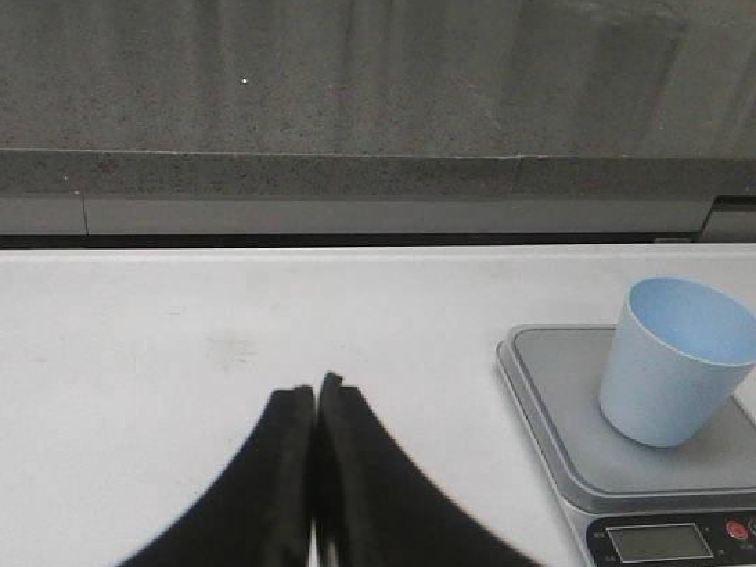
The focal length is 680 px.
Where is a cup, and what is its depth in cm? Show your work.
Location: (670, 390)
Opposite edges: (655, 445), (704, 285)
Size in the image = sqrt((704 - 655)^2 + (445 - 285)^2) = 167 px
Physical size ≈ 10.0 cm
Distance = focal length * physical size / size in the image = 680 * 10.0 / 167 = 40.7 cm
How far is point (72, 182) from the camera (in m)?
0.55
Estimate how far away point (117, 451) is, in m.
0.43
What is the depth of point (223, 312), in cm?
54.0
